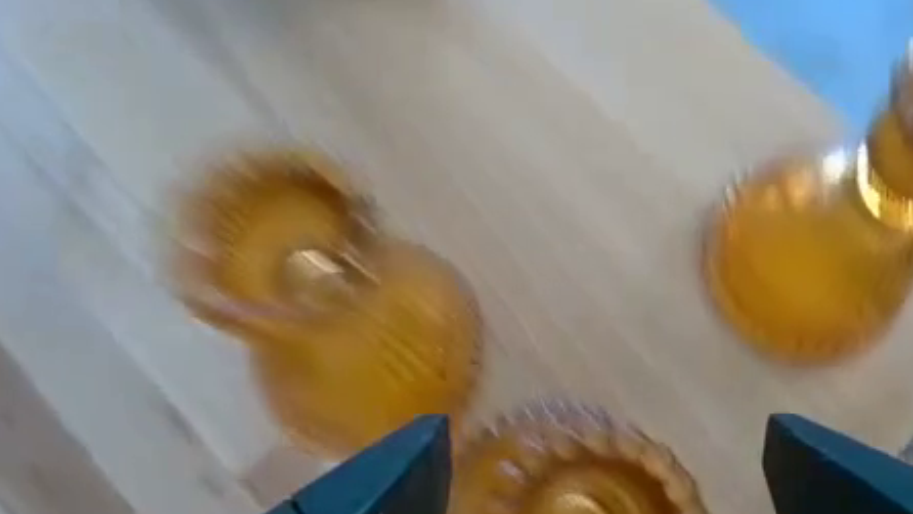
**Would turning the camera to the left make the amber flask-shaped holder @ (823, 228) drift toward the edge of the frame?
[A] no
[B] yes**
[B] yes

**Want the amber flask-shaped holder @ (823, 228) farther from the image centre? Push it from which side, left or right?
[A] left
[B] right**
[A] left

